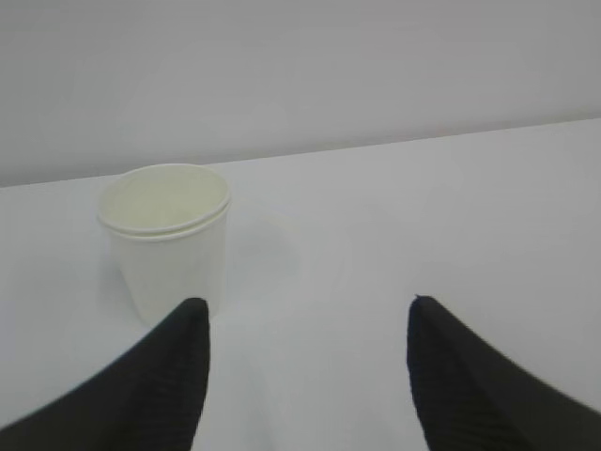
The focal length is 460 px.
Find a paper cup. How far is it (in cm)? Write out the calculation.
Pixel: (167, 240)
Edge pixels: (115, 257), (225, 223)
Size in pixels = √((225 − 115)² + (257 − 223)²) = 115 px
True size ≈ 6.4 cm
Distance from the camera = focal length × true size / size in pixels = 460 × 6.4 / 115 = 25.6 cm
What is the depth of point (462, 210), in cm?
41.7
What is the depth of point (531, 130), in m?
0.575
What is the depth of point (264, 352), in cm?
27.7
